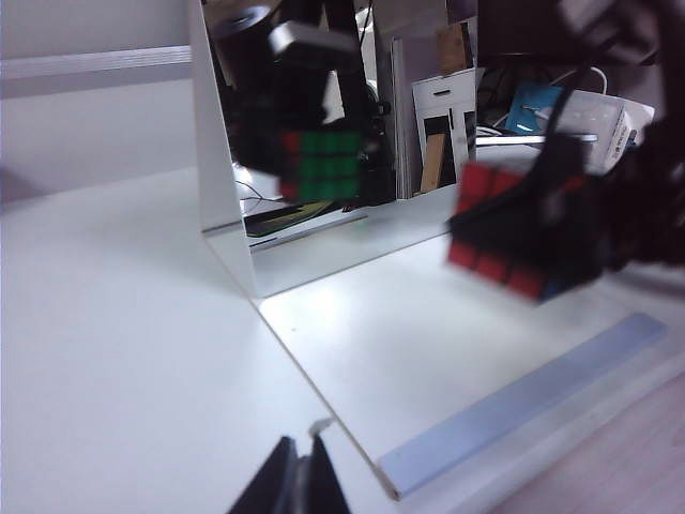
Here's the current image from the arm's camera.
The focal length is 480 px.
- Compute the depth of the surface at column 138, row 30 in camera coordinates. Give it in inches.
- 21.5 inches.
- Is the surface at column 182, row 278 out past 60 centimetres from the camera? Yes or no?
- No.
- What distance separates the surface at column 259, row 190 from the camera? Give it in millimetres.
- 430 millimetres.
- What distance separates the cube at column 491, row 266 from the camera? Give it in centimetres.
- 22.0 centimetres.
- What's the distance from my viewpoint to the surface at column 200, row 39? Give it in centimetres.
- 25.4 centimetres.
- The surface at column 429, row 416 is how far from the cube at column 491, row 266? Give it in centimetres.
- 7.8 centimetres.
